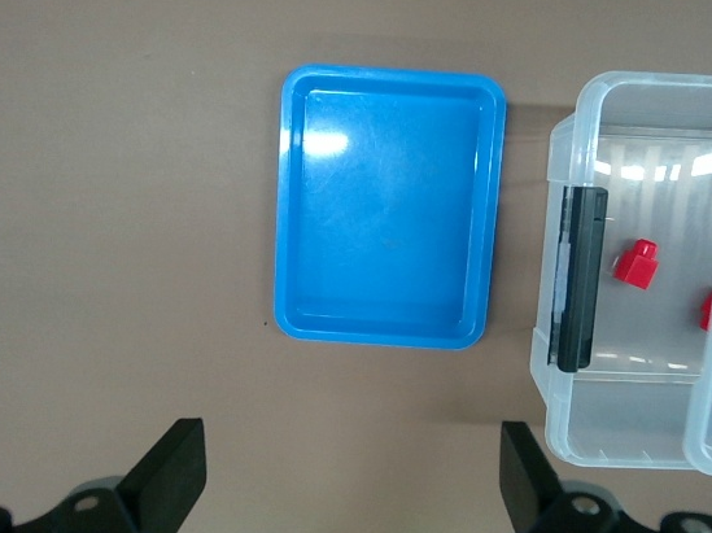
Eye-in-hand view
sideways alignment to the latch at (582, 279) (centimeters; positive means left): -19.6
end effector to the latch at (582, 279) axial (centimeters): 30.8
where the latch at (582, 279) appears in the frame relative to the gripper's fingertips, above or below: above
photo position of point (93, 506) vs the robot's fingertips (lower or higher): lower
